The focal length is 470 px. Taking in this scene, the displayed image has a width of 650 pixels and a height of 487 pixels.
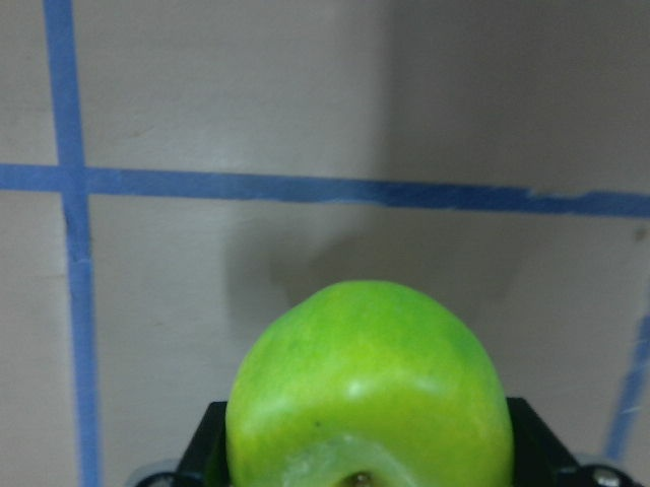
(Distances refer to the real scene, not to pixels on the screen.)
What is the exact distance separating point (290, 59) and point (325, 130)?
2.8 centimetres

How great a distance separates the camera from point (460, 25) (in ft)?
0.55

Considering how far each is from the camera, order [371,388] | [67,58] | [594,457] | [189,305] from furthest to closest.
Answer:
[594,457]
[189,305]
[67,58]
[371,388]

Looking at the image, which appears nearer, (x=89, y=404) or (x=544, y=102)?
(x=544, y=102)

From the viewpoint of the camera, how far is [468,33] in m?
0.17

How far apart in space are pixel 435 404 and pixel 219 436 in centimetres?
6.0

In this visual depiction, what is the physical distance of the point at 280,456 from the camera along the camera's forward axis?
111mm

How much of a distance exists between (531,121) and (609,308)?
0.09 meters

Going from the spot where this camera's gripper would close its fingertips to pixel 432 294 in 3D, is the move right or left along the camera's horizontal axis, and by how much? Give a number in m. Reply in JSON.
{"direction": "right", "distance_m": 0.031}

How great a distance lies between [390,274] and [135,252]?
10.2 cm

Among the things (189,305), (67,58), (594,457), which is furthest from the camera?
(594,457)

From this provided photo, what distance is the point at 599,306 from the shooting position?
0.649 feet

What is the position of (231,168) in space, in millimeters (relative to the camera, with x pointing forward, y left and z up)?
(179, 37, 29)

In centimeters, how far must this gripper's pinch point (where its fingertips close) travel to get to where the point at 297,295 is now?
5.6

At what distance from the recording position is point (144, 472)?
0.21 m

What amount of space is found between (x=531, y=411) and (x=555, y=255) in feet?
0.26

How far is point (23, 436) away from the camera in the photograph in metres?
0.21

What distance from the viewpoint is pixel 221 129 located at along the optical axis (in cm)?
17.5

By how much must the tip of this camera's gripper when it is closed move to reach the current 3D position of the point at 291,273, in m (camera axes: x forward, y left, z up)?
(0.031, 0.027, 0.046)

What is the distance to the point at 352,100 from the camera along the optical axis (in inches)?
6.81

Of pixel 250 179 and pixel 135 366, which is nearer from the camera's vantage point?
pixel 250 179

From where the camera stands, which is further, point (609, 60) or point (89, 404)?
point (89, 404)

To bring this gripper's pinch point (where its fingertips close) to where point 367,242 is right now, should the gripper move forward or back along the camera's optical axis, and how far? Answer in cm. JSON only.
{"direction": "forward", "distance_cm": 2.8}

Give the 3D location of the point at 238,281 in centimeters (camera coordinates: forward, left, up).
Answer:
(19.1, 3.6, -1.5)

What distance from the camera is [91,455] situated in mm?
212

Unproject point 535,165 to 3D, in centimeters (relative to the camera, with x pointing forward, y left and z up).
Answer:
(18.1, -8.0, 3.1)

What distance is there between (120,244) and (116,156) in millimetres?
34
